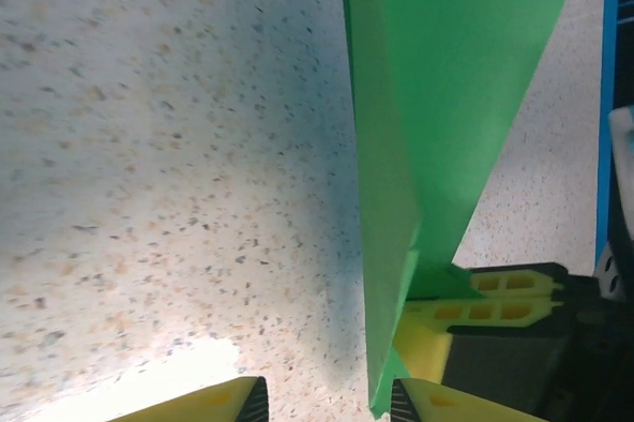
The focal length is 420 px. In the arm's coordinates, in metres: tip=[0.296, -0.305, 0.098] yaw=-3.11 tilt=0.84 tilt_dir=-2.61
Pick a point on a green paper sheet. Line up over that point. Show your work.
Green paper sheet: at (443, 58)
Spot straight below the gripper: (167, 317)
Offset right in the image: about 0.047 m
Offset up in the image: about 0.084 m
Image right, in the arm's axes = (cos(yaw), sin(yaw)) = (cos(-3.11), sin(-3.11)) = (-1.000, -0.032)
Image up, in the arm's axes = (-sin(yaw), cos(yaw)) = (0.032, -1.000)
Move = offset right * image right + offset up * image up = 0.047 * (-1.000, -0.032) + 0.084 * (0.032, -1.000) = (-0.044, -0.086) m
Target = tip + move = (0.296, -0.305) + (-0.044, -0.086) = (0.252, -0.391) m
Distance to move = sqrt((-0.044)^2 + (-0.086)^2) = 0.097 m
Already lined up (within 0.02 m)? 0.097 >= 0.02, so no
